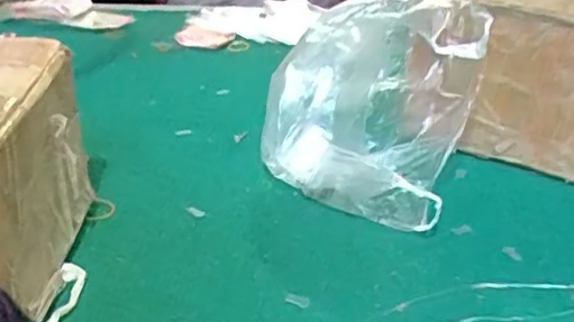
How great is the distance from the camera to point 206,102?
827mm

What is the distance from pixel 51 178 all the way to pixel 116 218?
107 millimetres

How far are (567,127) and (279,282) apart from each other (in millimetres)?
298

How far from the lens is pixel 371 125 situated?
2.064 feet

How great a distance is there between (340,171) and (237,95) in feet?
0.90

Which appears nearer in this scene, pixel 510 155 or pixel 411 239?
pixel 411 239

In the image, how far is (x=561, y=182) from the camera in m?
0.63

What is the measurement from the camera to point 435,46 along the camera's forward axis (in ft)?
1.94

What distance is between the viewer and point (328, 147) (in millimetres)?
611

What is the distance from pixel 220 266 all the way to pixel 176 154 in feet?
0.68

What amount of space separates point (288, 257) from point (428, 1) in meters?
0.25

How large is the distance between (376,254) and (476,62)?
178mm

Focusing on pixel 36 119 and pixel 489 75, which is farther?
pixel 489 75

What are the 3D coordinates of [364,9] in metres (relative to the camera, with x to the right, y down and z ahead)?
(0.068, -0.133, 0.614)

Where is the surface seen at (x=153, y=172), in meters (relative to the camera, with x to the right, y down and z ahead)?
(-0.129, 0.011, 0.670)

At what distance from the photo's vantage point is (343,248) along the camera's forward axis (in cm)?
54.9

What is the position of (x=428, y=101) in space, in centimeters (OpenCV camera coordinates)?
(13.3, -5.6, 65.8)

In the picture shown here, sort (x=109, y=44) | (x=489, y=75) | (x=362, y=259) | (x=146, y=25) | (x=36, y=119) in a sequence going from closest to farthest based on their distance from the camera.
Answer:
(x=36, y=119) → (x=362, y=259) → (x=489, y=75) → (x=109, y=44) → (x=146, y=25)

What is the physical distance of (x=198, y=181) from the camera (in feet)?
2.15

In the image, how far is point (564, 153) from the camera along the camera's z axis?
0.63m

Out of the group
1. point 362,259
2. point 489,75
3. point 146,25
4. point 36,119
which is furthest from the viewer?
point 146,25

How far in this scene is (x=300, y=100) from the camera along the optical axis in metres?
0.63

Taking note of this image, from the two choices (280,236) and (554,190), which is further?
(554,190)
